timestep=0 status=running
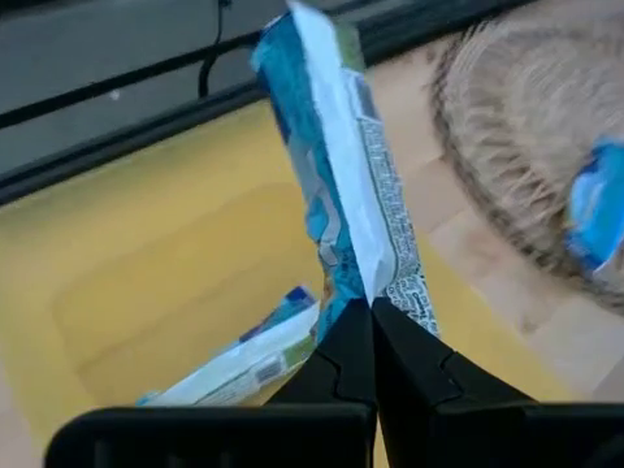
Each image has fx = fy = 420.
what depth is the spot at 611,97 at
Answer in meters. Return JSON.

{"estimate_m": 0.397}

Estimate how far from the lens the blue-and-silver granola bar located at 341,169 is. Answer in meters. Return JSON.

{"estimate_m": 0.107}

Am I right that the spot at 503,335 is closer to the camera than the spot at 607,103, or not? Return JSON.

{"estimate": true}

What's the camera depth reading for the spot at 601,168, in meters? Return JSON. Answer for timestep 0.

{"estimate_m": 0.308}

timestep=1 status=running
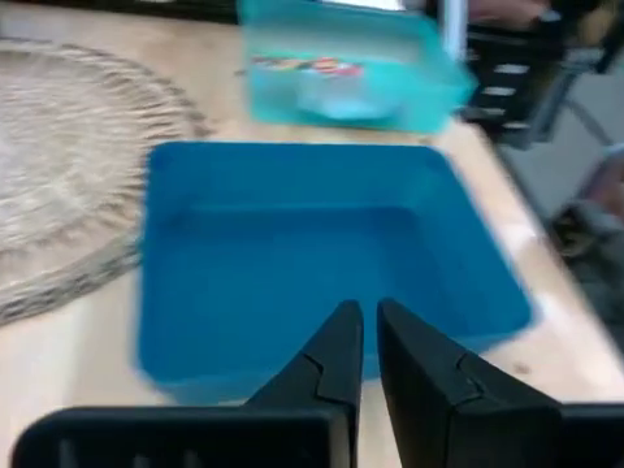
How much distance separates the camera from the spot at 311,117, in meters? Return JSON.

{"estimate_m": 0.480}

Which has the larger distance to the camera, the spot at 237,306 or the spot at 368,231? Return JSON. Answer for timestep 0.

{"estimate": "spot at 237,306"}

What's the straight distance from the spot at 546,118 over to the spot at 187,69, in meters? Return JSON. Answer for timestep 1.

{"estimate_m": 1.259}

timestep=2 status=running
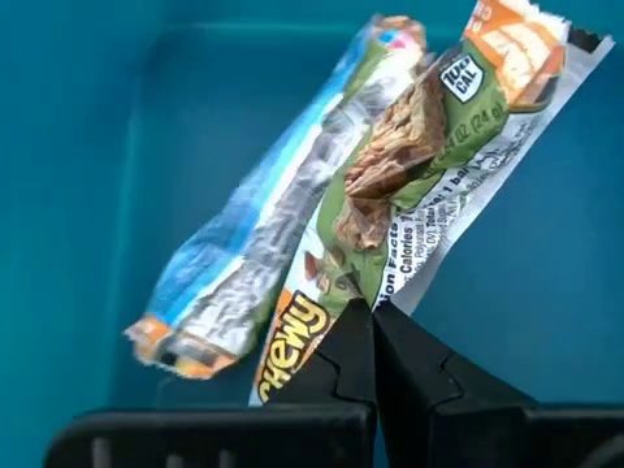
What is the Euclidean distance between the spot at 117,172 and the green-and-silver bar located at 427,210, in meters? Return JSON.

{"estimate_m": 0.110}

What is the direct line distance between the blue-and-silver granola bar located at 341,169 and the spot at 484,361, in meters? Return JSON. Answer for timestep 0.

{"estimate_m": 0.201}

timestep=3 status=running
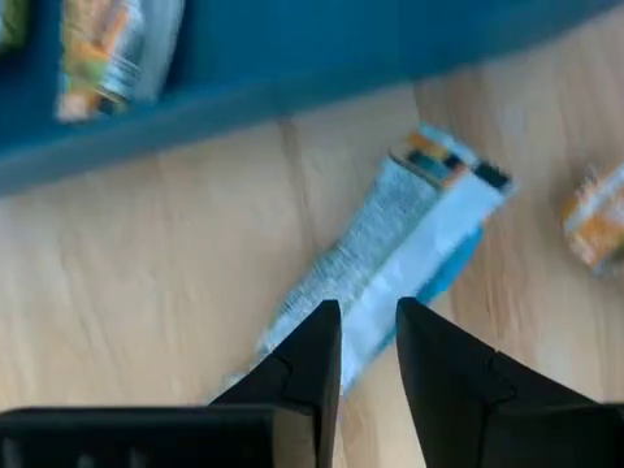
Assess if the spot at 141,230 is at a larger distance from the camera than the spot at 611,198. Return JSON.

{"estimate": true}

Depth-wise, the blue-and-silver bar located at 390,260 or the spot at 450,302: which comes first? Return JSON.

{"estimate": "blue-and-silver bar located at 390,260"}

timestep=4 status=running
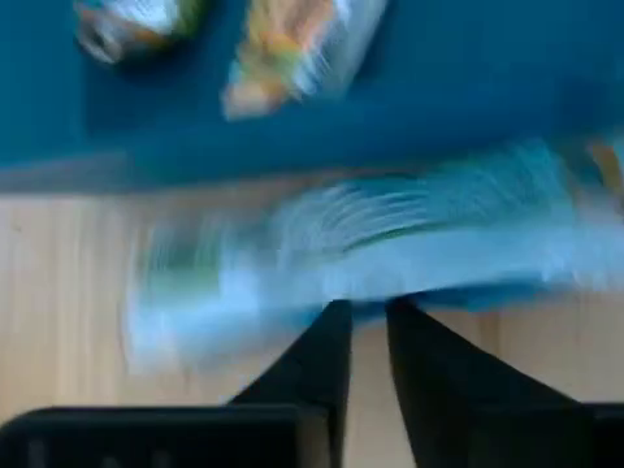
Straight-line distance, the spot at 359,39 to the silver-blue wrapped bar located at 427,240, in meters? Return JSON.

{"estimate_m": 0.057}

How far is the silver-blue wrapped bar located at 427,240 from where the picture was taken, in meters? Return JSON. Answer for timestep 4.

{"estimate_m": 0.098}

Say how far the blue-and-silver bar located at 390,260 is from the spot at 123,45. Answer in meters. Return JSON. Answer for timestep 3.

{"estimate_m": 0.103}

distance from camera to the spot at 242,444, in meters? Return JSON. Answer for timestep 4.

{"estimate_m": 0.036}

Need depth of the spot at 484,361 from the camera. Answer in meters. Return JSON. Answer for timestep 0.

{"estimate_m": 0.254}

